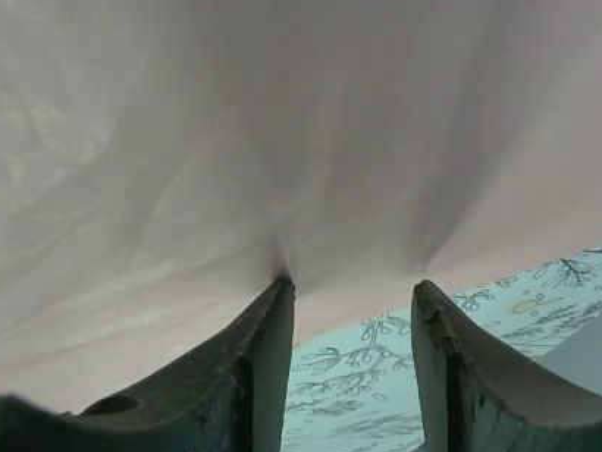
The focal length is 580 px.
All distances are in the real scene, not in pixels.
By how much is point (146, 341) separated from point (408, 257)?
75 millimetres

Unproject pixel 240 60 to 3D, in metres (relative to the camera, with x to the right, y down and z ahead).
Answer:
(-0.010, -0.027, 0.094)

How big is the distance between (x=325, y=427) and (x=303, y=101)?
193 mm

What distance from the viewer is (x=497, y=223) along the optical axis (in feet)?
0.473

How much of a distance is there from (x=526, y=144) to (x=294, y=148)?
5.1 centimetres

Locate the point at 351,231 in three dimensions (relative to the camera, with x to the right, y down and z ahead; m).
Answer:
(0.012, 0.001, 0.136)

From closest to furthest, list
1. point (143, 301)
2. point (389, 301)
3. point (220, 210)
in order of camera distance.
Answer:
point (220, 210)
point (143, 301)
point (389, 301)

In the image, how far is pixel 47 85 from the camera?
93mm

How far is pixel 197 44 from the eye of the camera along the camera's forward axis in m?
0.090

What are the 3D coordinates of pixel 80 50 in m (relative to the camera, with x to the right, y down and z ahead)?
(-0.033, -0.026, 0.088)

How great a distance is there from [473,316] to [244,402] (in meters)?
0.125

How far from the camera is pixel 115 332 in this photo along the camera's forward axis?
0.511 feet

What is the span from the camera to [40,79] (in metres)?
0.091

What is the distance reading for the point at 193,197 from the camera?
11.8cm

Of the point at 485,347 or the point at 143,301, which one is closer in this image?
the point at 485,347

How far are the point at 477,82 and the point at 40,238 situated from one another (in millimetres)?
91

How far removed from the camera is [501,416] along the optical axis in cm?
6.2

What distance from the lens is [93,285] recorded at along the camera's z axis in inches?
5.39

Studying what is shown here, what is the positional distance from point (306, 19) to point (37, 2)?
0.123ft

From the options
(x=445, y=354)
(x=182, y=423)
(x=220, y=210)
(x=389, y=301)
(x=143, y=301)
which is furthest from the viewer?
(x=389, y=301)

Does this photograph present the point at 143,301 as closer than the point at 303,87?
No

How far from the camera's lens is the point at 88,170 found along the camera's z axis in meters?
0.108

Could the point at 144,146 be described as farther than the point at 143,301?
No
